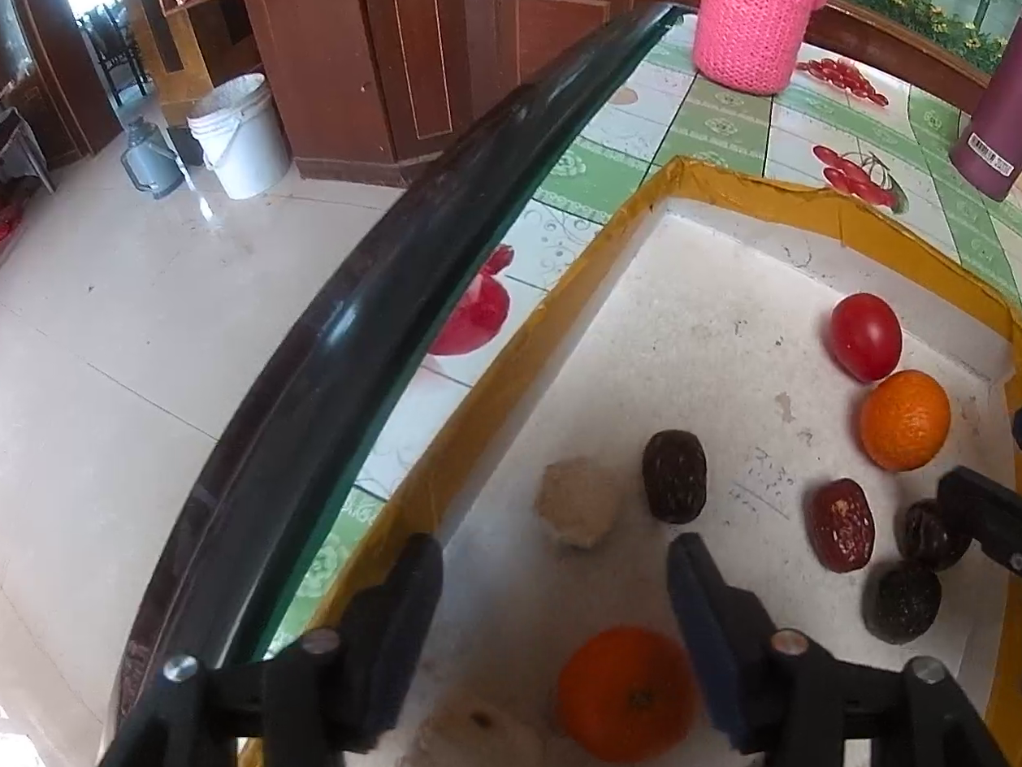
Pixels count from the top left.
The orange is at a depth of 98 mm.
The vector from the dark date seen at (676, 478) to the orange seen at (625, 693) has a length of 60 mm.
In the comparison between the white tray and the dark date seen at (676, 478), the closer to the camera is the dark date.
The real-world length of the dark date seen at (676, 478) comes to approximately 27 mm.
For the tomato versus the red date seen at (841, 526), closer to the camera is the red date.
